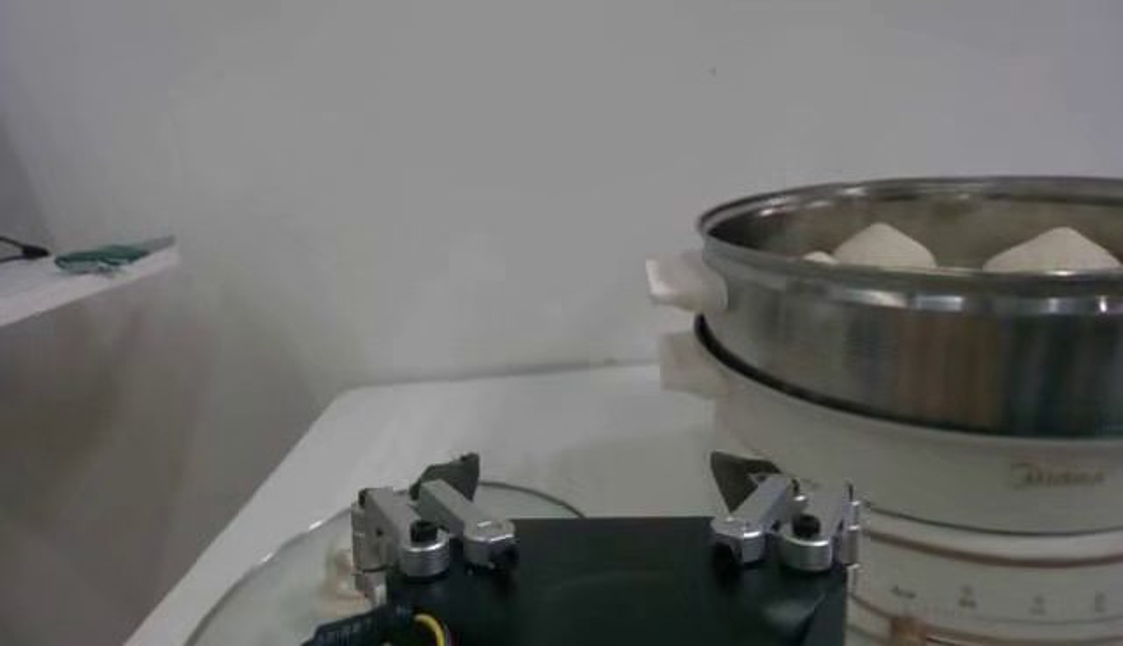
<question>depth of the handle at <685, 283>
[cm]</question>
<answer>34.7 cm</answer>
<question>What's the grasp width for the handle at <685, 283> (cm)?</question>
<answer>4.4 cm</answer>
